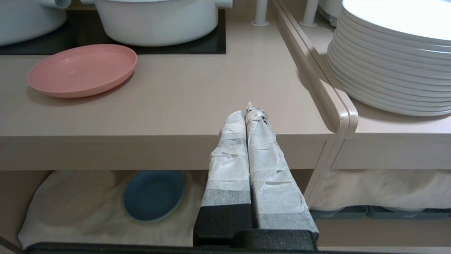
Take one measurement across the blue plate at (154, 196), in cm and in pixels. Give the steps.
Actual size ~ 18.4 cm
Edge pixels: (123, 196), (182, 196)
Size in pixels = 182 - 123 = 59 px
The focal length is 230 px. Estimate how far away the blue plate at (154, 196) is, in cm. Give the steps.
Distance from the camera = focal length * actual size / size in pixels = 230 * 18.4 / 59 = 71.7 cm
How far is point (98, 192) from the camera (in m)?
0.708
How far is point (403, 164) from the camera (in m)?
0.350
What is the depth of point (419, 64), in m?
0.278
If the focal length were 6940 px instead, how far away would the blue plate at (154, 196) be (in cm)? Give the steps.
Distance from the camera = focal length * actual size / size in pixels = 6940 * 18.4 / 59 = 2164.3 cm
